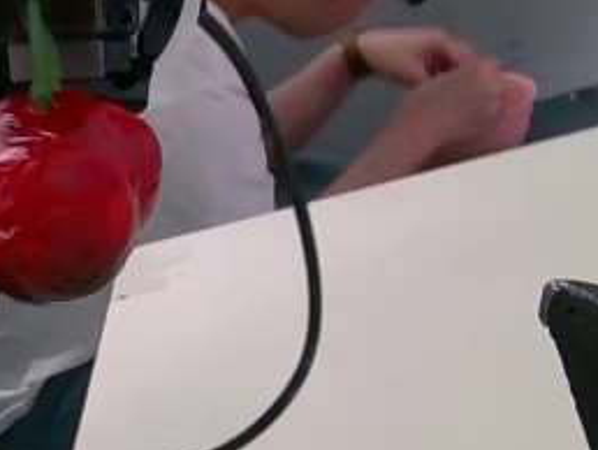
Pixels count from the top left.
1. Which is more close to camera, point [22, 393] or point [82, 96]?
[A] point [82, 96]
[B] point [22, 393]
A
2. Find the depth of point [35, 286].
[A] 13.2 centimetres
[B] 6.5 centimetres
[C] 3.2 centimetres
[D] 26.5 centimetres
A
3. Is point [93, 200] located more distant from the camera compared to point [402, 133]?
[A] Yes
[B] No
B
